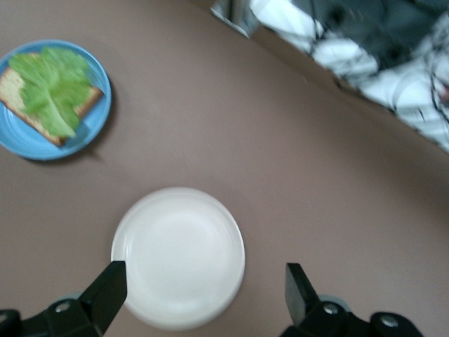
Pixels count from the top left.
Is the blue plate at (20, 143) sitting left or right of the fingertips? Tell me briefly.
Left!
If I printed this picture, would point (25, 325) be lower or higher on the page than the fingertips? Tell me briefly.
Point (25, 325) is lower in the picture.
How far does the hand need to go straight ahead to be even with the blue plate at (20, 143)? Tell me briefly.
Roughly 27.9 centimetres ahead of the tips.
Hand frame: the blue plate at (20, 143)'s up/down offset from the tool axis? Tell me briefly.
7.0 centimetres up in the wrist view.
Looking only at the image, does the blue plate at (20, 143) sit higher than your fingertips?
Yes.
